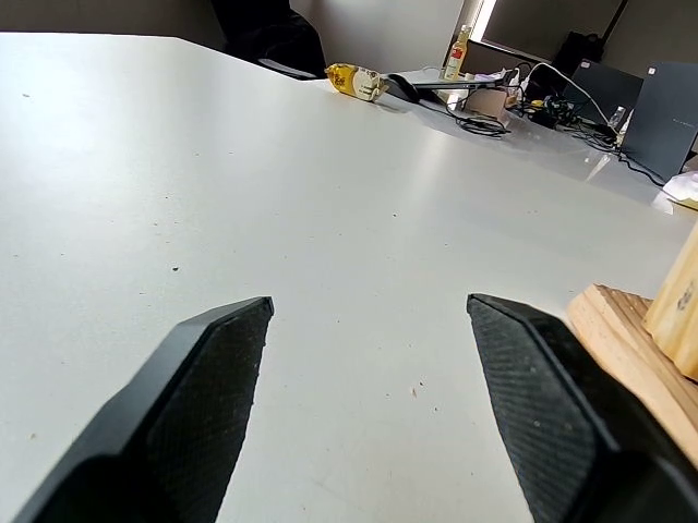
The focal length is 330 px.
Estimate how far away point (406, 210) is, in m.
0.270
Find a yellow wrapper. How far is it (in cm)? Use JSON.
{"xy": [360, 82], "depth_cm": 56.2}
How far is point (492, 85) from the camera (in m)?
0.766
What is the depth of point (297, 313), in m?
0.154
